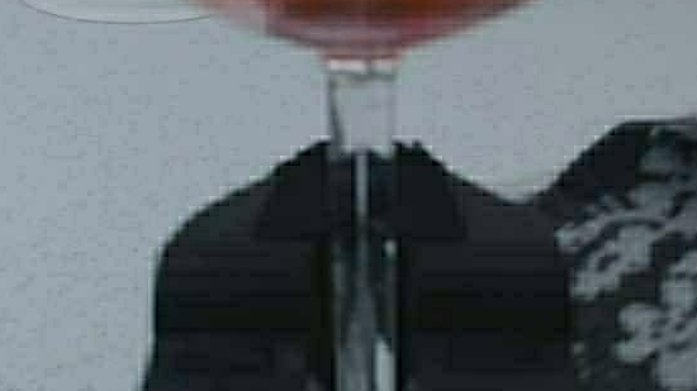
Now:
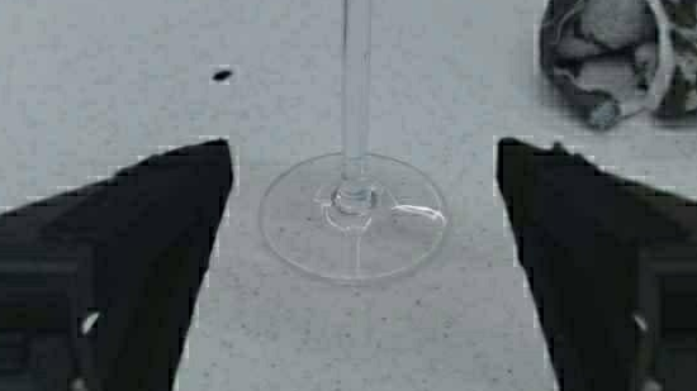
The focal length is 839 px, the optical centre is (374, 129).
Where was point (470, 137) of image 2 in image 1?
out of view
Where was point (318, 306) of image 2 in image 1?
out of view
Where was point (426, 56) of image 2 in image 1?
out of view
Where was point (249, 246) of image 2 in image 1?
out of view
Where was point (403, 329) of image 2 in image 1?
out of view
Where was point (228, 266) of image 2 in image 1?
out of view
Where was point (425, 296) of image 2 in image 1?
out of view
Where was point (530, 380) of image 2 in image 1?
out of view
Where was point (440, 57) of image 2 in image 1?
out of view
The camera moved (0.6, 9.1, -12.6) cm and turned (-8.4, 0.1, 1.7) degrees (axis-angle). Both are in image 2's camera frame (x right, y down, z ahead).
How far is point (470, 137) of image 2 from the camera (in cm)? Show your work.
Same point in image 1: out of view, so can't triangulate
Depth by eye ≈ 33.4 cm
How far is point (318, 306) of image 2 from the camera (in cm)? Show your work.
Same point in image 1: out of view, so can't triangulate
Depth by eye ≈ 25.9 cm
